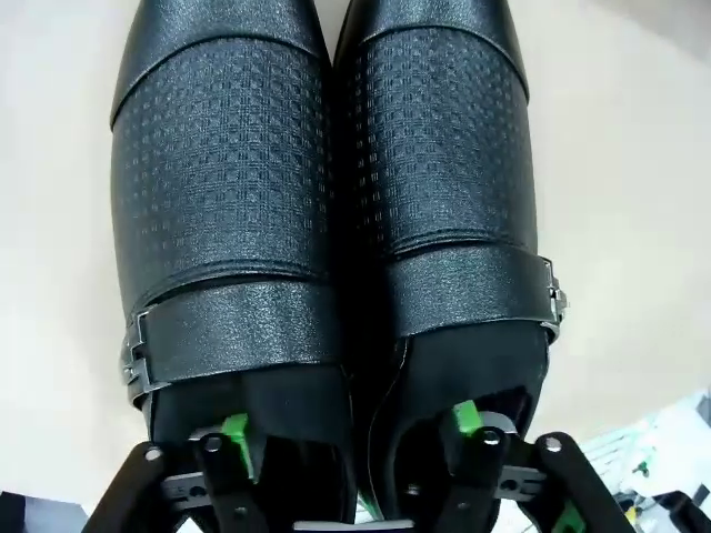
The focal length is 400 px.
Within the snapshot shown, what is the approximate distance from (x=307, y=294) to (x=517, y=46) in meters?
0.129

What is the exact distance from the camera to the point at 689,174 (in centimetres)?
22.1

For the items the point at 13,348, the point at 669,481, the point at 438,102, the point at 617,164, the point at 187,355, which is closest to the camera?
the point at 187,355

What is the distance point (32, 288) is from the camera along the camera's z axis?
0.161 m

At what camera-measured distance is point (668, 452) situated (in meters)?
0.477

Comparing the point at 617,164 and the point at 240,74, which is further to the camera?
the point at 617,164

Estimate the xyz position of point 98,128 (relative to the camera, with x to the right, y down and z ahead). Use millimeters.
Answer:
(-114, -64, 146)

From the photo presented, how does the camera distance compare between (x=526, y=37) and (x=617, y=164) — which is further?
(x=617, y=164)

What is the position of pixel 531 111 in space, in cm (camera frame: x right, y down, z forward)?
(9.1, -8.3, 18.3)

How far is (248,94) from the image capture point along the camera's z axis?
0.352 ft

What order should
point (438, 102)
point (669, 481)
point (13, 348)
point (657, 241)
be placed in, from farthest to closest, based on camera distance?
1. point (669, 481)
2. point (657, 241)
3. point (13, 348)
4. point (438, 102)

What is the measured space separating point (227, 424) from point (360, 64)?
0.117 metres

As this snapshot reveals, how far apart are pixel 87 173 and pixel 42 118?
3.8 cm

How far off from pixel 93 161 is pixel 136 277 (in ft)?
0.265

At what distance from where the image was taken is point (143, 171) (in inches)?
4.33

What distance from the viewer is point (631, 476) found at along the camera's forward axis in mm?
527

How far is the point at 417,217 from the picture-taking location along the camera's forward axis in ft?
0.372

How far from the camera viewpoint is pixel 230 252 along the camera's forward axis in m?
0.103

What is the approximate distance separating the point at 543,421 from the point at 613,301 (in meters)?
0.102

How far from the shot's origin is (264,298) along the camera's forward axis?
0.099 meters

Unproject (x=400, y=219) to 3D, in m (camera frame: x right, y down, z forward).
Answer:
(0.013, -0.015, 0.115)

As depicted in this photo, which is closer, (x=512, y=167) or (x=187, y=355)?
(x=187, y=355)

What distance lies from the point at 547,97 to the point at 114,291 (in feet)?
0.789
